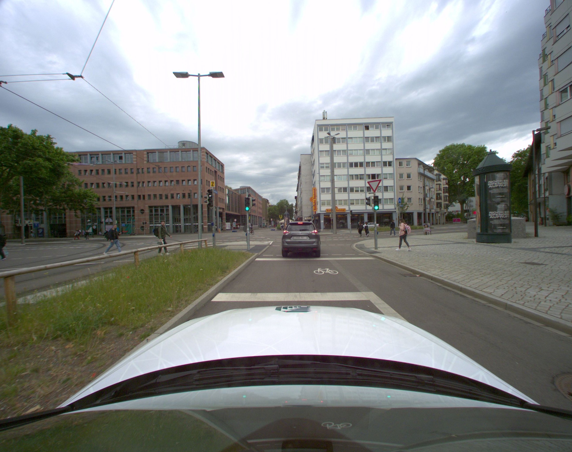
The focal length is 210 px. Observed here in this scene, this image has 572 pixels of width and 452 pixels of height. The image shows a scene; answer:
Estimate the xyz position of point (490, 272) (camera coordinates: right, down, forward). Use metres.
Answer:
(5.60, 1.31, 5.98)

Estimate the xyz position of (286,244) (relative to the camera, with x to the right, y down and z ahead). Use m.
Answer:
(-0.15, 0.86, 9.34)

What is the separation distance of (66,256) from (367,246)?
18.9 m

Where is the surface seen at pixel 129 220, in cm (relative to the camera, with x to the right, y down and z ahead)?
(-3850, -93, 5135)

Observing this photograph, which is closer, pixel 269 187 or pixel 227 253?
pixel 227 253

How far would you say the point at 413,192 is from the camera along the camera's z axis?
4888 centimetres

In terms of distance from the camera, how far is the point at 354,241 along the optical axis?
737 inches

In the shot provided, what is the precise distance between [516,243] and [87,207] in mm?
63255

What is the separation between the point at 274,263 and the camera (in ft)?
28.3

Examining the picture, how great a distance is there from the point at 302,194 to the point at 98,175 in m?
51.0

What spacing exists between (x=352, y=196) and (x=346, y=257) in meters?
41.5

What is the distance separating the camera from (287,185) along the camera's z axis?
97.0 feet

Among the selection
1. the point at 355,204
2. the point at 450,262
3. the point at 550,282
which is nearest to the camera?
the point at 550,282

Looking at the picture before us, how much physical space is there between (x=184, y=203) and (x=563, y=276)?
5587 centimetres

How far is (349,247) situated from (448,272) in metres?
8.10

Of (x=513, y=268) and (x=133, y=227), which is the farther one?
(x=133, y=227)

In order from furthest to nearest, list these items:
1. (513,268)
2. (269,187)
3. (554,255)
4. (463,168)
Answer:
(463,168) → (269,187) → (554,255) → (513,268)

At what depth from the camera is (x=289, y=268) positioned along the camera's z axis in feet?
24.3

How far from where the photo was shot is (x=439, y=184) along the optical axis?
6122 centimetres

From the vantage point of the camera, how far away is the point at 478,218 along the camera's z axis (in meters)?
13.0

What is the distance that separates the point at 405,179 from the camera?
160 ft

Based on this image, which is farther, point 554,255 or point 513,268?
point 554,255

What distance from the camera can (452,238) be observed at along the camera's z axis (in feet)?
54.9
